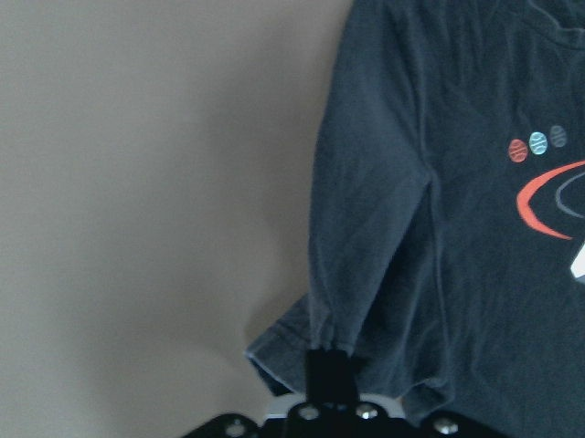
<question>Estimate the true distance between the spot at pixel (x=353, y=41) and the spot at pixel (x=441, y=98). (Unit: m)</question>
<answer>Around 0.069m.</answer>
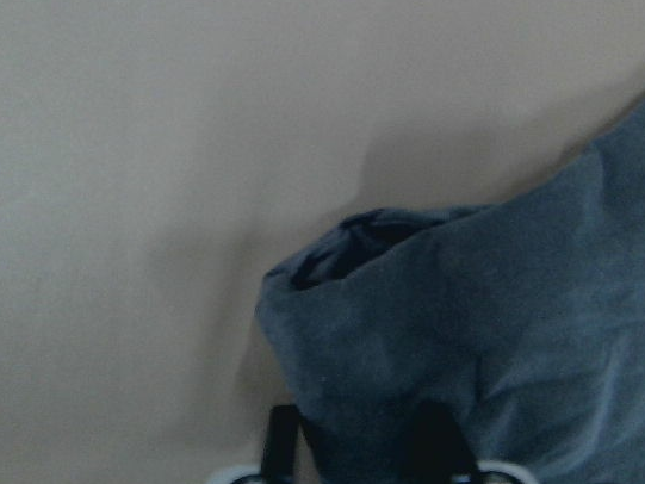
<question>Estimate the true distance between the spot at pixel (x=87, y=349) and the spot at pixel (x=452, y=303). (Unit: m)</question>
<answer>Around 0.108m.</answer>
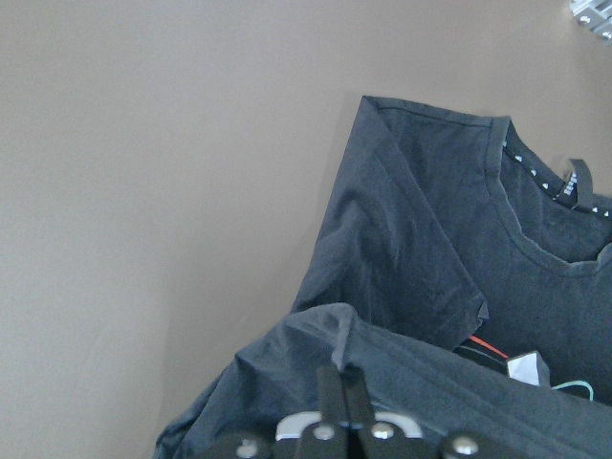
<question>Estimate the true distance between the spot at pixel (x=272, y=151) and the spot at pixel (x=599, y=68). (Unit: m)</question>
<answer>Around 0.392m.</answer>
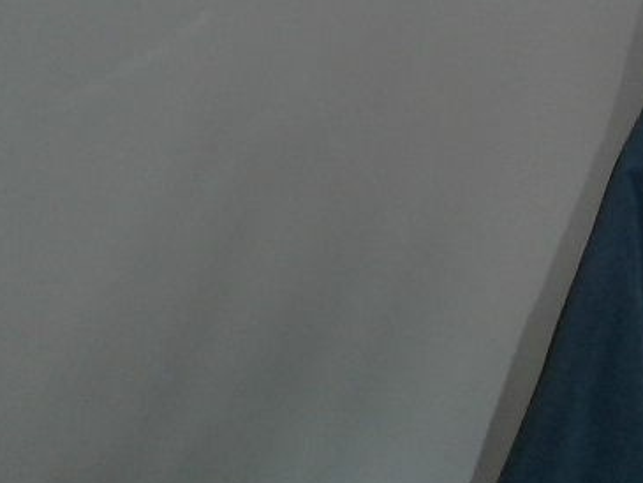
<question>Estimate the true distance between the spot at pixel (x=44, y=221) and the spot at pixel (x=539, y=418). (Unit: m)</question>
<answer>Around 0.162m.</answer>
